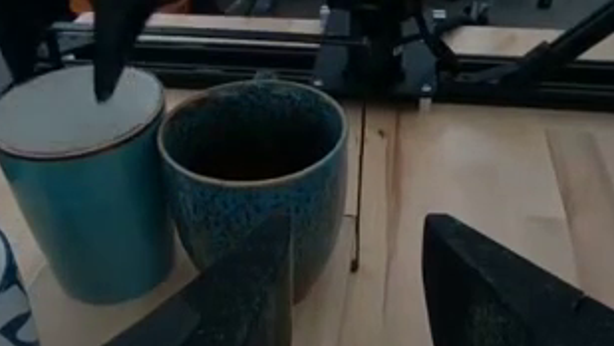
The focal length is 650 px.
depth of the point at 189,112 = 35.2 cm
closer to viewer the point at 607,118 vs the point at 84,253 = the point at 84,253
which farther the point at 344,64 vs the point at 36,203 = the point at 344,64
range to the point at 171,209 = 35.1 cm
3D dist the point at 171,209 to the point at 344,64 = 35.6 cm
depth at the point at 314,84 = 64.1 cm
